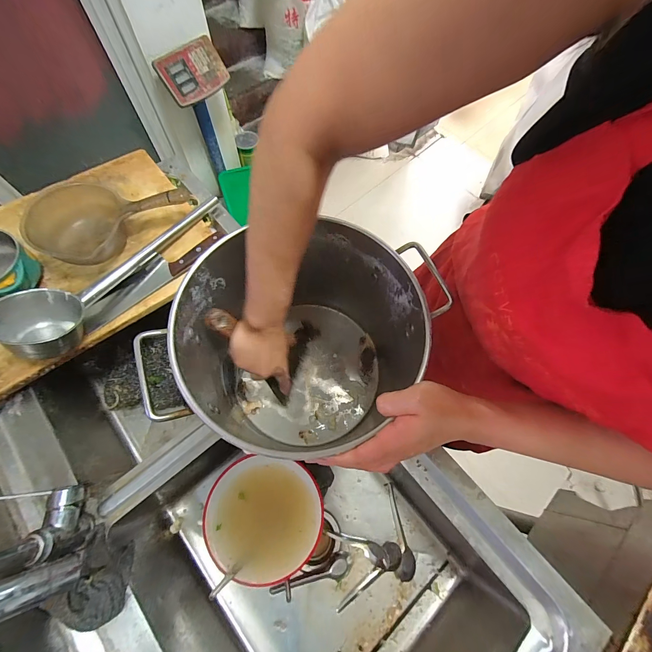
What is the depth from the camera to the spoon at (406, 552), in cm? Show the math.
Edges: (391, 481), (398, 579)
True size parallel to the image plane ≈ 20.9 cm
Size in pixels = √((398 − 391)² + (579 − 481)²) = 98 px
Focal length ≈ 300 px
Distance from the camera = focal length × true size / size in pixels = 300 × 20.9 / 98 = 64.0 cm
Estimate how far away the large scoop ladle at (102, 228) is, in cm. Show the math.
Edges: (39, 194), (196, 202)
True size parallel to the image plane ≈ 30.7 cm
Size in pixels = √((196 − 39)² + (202 − 194)²) = 157 px
Distance from the camera = focal length × true size / size in pixels = 300 × 30.7 / 157 = 58.7 cm
